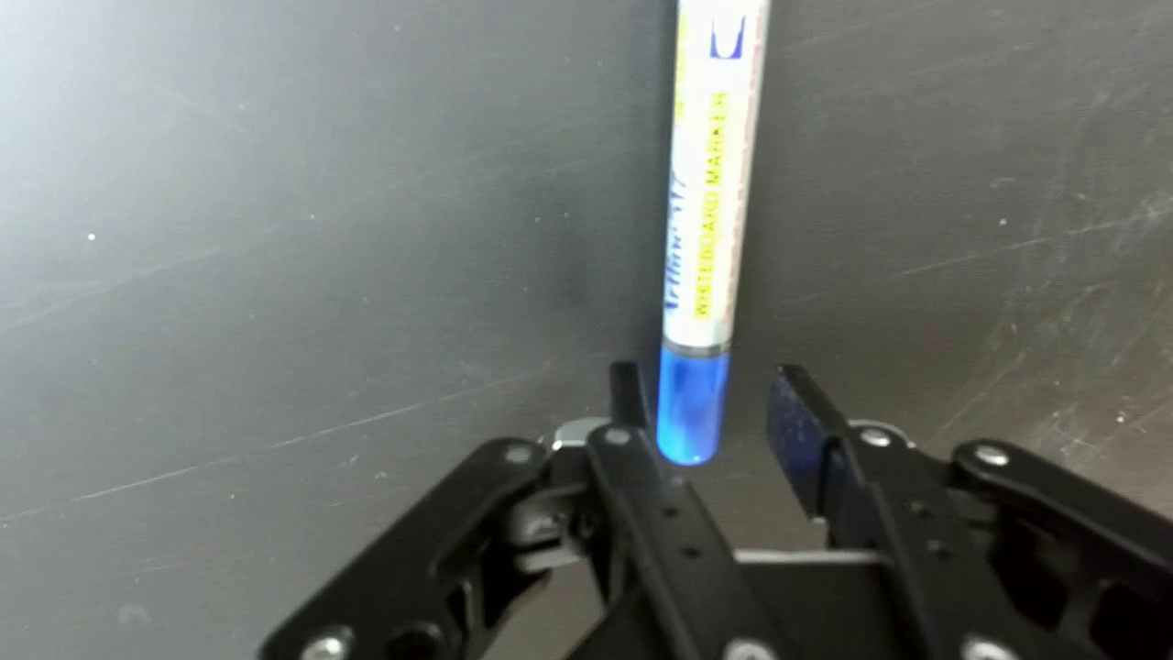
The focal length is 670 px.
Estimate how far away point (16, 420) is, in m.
0.181
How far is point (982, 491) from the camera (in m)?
0.116
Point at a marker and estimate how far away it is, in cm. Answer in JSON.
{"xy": [698, 404], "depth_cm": 17.3}
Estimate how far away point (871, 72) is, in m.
0.159
